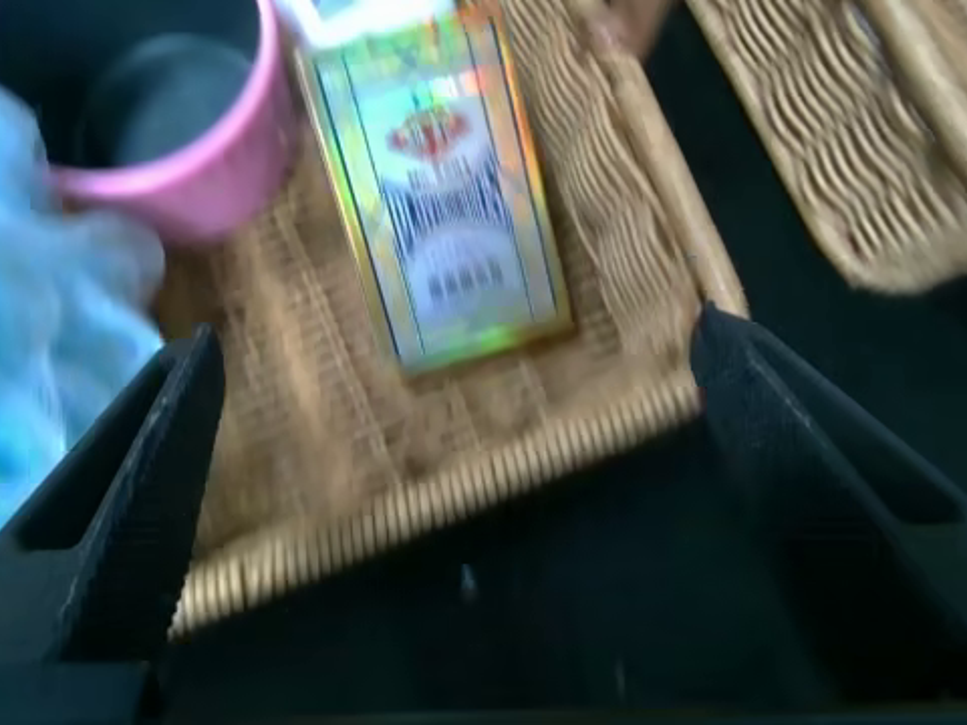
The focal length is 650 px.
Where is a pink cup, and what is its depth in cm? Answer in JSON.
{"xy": [146, 77], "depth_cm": 22.5}
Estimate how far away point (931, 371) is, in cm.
22.1
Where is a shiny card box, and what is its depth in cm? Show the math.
Location: (409, 91)
Opposite edges: (343, 217), (536, 166)
Size in pixels = sqrt((536 - 343)**2 + (217 - 166)**2) = 200 px
Physical size ~ 5.9 cm
Depth = focal length * physical size / size in pixels = 650 * 5.9 / 200 = 19.2 cm
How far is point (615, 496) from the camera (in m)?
0.21
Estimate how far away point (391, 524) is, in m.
0.15
